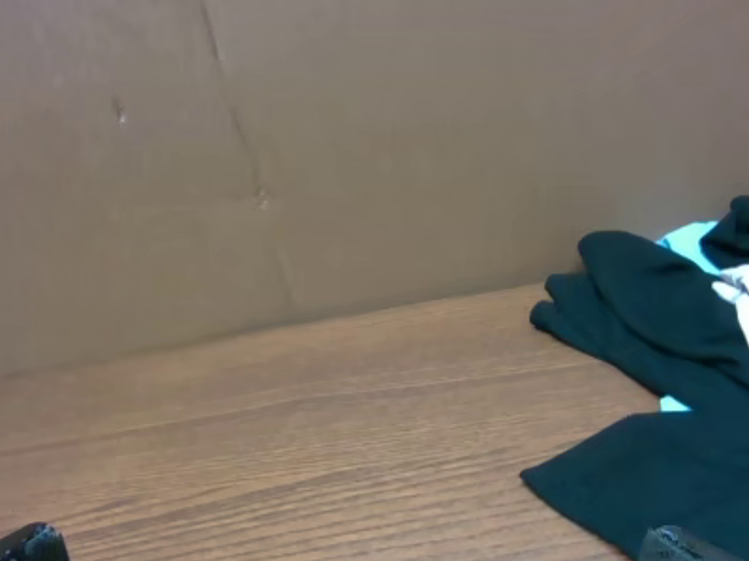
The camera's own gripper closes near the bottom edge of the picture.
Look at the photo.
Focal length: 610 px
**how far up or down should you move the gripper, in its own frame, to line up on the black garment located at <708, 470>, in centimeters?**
down by 12.9cm

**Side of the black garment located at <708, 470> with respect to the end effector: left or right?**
right

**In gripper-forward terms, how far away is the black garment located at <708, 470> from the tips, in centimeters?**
approx. 19.4cm

